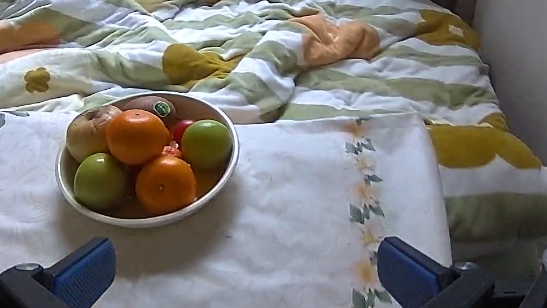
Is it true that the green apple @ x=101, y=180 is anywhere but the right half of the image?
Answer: yes
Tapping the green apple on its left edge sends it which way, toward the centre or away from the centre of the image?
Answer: toward the centre
